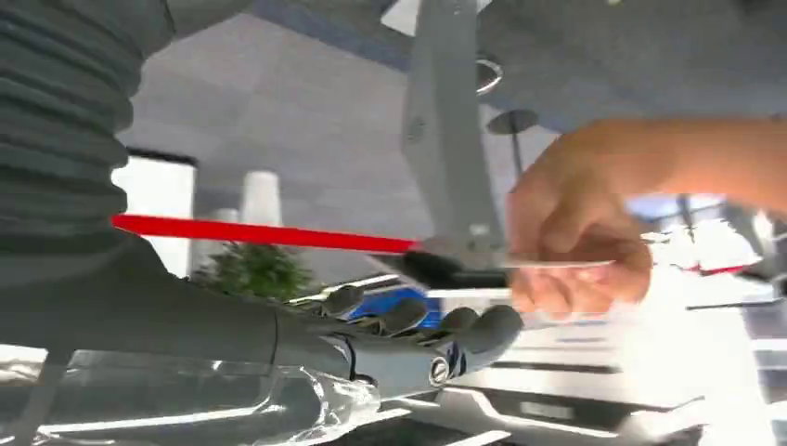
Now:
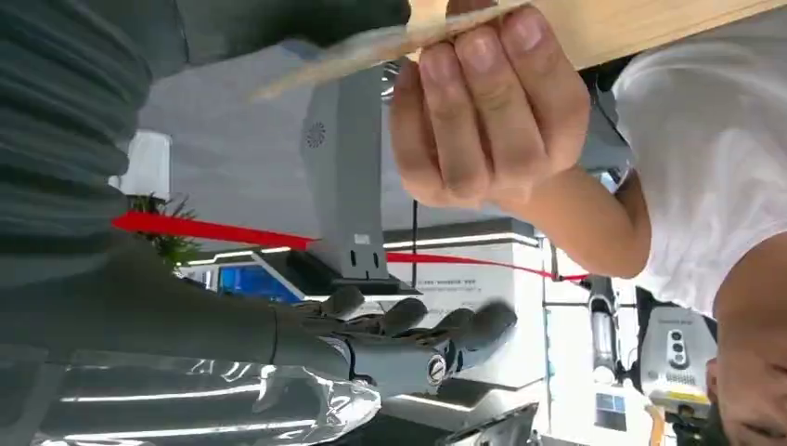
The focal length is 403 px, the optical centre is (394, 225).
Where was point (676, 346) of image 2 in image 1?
out of view
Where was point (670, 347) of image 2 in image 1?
out of view
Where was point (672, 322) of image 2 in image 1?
out of view
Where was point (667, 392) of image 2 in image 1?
out of view
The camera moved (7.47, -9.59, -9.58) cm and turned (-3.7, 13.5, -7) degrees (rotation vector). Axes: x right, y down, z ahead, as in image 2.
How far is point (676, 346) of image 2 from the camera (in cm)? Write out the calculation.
Same point in image 1: out of view, so can't triangulate
Depth by eye ~ 152.5 cm
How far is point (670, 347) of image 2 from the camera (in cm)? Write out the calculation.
Same point in image 1: out of view, so can't triangulate
Depth by eye ~ 153.5 cm
